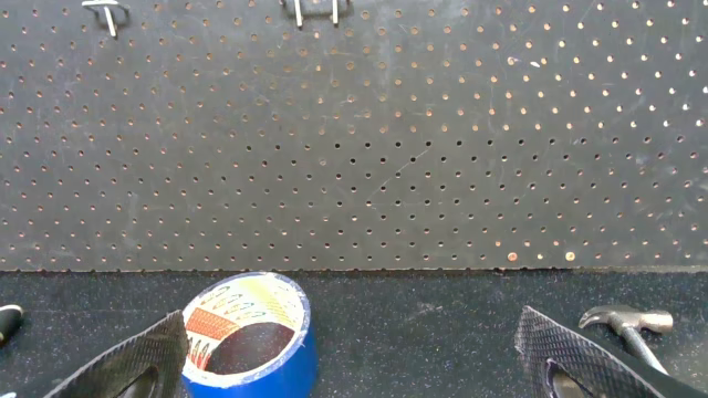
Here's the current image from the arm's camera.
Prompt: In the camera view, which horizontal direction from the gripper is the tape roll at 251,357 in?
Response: left

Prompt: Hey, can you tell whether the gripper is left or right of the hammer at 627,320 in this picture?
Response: left

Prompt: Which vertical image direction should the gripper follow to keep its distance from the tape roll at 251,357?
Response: up

